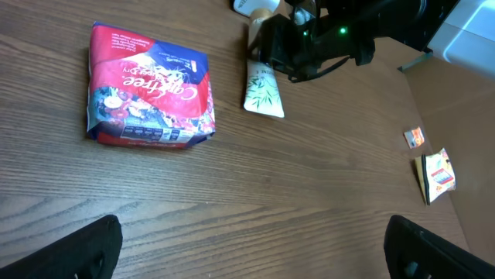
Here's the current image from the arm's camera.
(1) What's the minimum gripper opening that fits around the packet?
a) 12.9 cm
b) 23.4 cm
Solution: a) 12.9 cm
